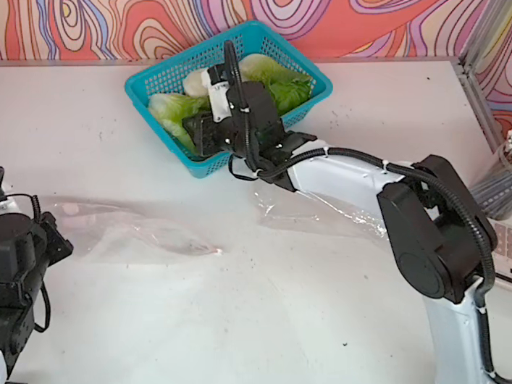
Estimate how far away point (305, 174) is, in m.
0.70
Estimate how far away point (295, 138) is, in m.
0.78
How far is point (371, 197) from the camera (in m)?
0.59
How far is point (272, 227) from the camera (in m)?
0.95
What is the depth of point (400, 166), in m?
0.58
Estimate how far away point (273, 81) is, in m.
1.03
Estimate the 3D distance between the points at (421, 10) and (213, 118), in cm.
59.3
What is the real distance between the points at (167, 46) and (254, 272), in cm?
56.5
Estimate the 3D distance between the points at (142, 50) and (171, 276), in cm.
54.7
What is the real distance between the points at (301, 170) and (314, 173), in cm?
2.1
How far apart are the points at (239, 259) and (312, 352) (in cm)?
18.6
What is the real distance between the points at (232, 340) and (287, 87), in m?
0.47
